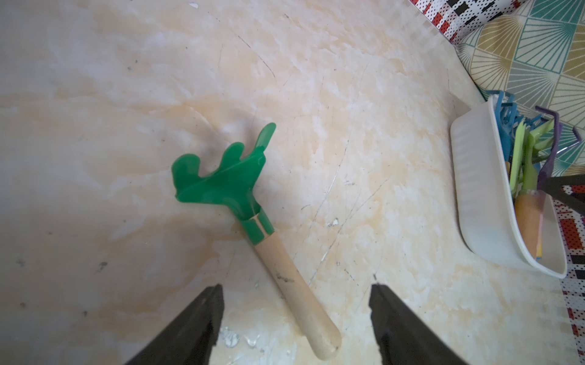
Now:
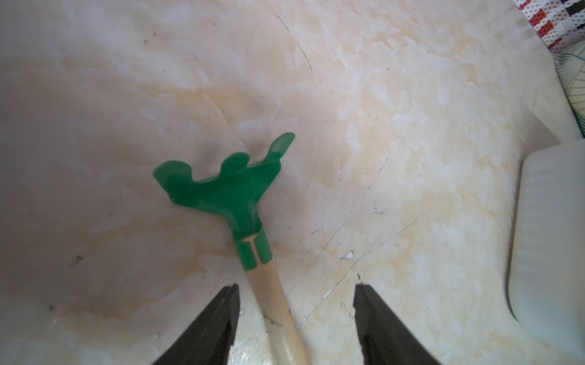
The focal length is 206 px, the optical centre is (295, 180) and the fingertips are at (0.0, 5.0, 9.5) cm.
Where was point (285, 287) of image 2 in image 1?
[290, 255]
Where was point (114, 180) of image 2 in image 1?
[123, 190]
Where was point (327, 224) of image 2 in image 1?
[312, 199]
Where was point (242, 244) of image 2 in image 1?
[248, 223]
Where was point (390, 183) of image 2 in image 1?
[354, 159]
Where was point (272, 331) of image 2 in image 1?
[287, 288]
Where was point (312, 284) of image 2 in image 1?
[310, 251]
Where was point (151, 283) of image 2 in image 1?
[173, 274]
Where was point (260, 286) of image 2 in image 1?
[271, 253]
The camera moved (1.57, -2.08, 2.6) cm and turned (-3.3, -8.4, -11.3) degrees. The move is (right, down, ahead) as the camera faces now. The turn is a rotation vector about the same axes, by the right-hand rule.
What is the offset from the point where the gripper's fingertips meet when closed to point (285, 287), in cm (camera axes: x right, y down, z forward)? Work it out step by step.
Match in image 1: (290, 255)
Lens distortion: small
Corrected for the turn = (290, 255) rotated by (3.3, 8.4, 11.3) degrees = (307, 243)
Shift in y = 243 − 287 = -44 px
Pixels from centre = 243 − 180 = 63 px
Depth = (focal length × move down − pixels from centre × move ahead) / shift = (206 × (-2.08) − 63 × 2.6) / (-44) = (-428.48 − 163.8) / (-44) = -592.28 / (-44) = 13.5 cm
Right of the camera ≈ -0.7 cm
Down from the camera ≈ 6.6 cm
From the fingertips = (right, down, depth) − fingertips = (-0.7, 6.6, 13.5) − (0.0, 5.0, 9.5) = (-0.7, 1.6, 4.0) cm
Would closing now pinch that exact spot? no
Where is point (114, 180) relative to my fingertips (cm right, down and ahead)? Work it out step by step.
Match in image 1: (123, 190)
Lens distortion: small
Corrected for the turn = (123, 190) rotated by (3.3, 8.4, 11.3) degrees = (171, 150)
Shift in x = 171 − 114 = 57 px
Pixels from centre = 171 − 295 = -124 px
Depth = (focal length × move right − pixels from centre × move ahead) / shift = (206 × 1.57 − (-124) × 2.6) / 57 = (323.42 − (-322.4)) / 57 = 645.82 / 57 = 11.3 cm
Right of the camera = (x − centre x) × depth / focal length = (114 − 295) × 11.3 / 206 = -9.9 cm
Down from the camera = (y − centre y) × depth / focal length = (180 − 180) × 11.3 / 206 = 0.0 cm
From the fingertips = (right, down, depth) − fingertips = (-9.9, 0.0, 11.3) − (0.0, 5.0, 9.5) = (-9.9, -5.0, 1.8) cm
Would closing now pinch that exact spot? no
